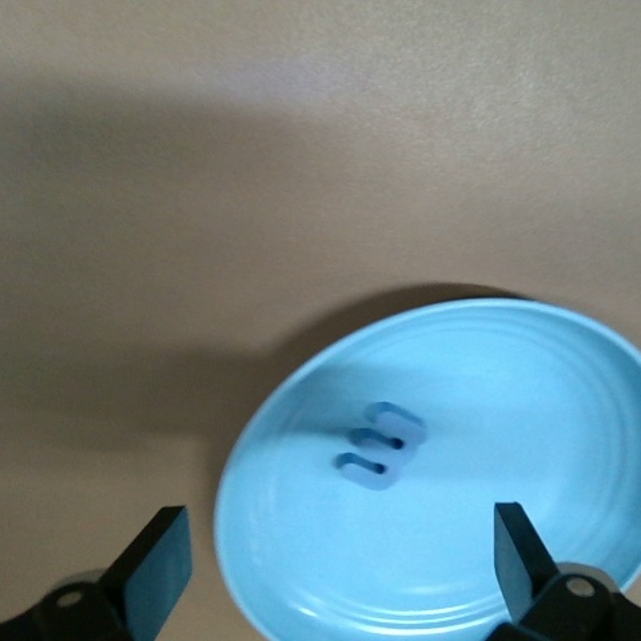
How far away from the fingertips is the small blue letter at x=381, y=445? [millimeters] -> 51
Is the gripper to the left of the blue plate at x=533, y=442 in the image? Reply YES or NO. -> YES.
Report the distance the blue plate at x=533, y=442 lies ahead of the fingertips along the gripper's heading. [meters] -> 0.067
